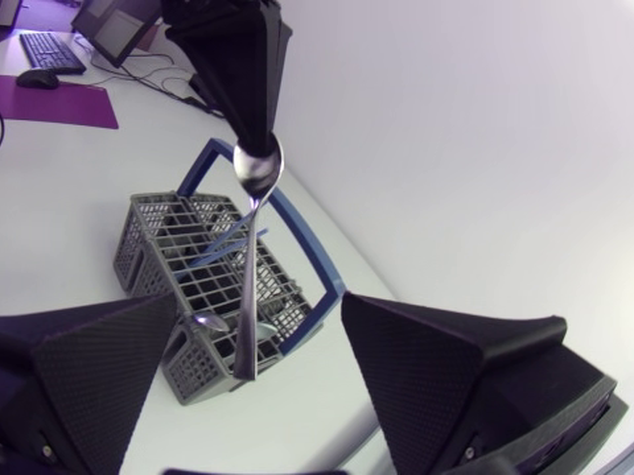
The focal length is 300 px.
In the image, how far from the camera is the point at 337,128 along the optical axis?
875mm

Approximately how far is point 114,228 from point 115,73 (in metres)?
0.741

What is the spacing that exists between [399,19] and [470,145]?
1.458 ft

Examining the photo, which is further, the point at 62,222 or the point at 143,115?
the point at 143,115

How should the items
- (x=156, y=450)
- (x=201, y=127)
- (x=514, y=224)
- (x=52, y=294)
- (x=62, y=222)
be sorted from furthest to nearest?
1. (x=201, y=127)
2. (x=514, y=224)
3. (x=62, y=222)
4. (x=52, y=294)
5. (x=156, y=450)

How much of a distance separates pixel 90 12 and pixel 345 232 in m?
1.294

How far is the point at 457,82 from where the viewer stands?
2.167ft

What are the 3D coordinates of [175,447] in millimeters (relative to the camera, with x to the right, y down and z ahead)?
(-131, 220, 226)

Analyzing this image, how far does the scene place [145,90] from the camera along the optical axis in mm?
768

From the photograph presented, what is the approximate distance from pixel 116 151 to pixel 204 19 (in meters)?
0.527

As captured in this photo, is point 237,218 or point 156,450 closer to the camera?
point 156,450

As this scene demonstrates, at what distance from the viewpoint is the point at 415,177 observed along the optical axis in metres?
0.760

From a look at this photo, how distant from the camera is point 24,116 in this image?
34.4 cm

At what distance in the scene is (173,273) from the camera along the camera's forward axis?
0.815 feet

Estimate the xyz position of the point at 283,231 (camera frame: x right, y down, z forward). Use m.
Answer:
(-0.075, -0.013, 0.673)

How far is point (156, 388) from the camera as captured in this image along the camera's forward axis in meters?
0.261

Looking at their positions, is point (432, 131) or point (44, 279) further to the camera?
point (432, 131)

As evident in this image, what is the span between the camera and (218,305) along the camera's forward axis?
0.258 meters

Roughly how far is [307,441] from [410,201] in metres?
0.625

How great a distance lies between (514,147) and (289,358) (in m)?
0.688

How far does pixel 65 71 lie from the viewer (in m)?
0.520

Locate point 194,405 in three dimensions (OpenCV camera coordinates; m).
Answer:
(-0.127, 0.192, 0.278)

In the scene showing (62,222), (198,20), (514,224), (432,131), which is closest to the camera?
(198,20)
